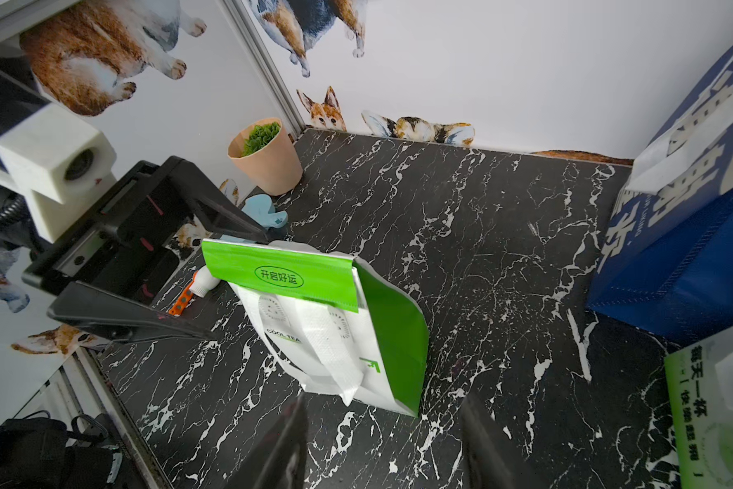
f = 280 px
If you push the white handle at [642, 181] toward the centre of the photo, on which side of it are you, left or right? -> right
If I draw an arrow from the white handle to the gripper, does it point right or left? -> left
